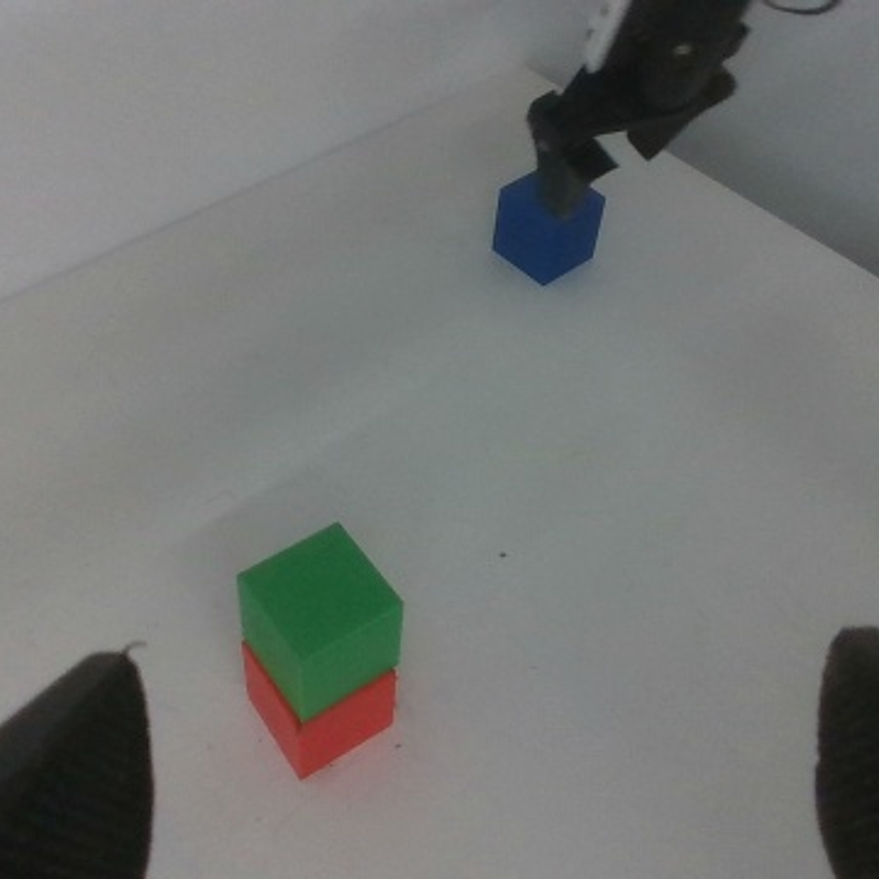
What left-right shift would put the TCP in line with the green cube in inches? Reply in plain English.
For the fingers to line up with the green cube, the hand should shift 2.2 inches to the left.
How far must the end effector move forward until its tips are level with the green cube in inches? Reply in plain English.
Projected onto the approach axis, the distance from the fingertips to the green cube comes to 11.4 inches.
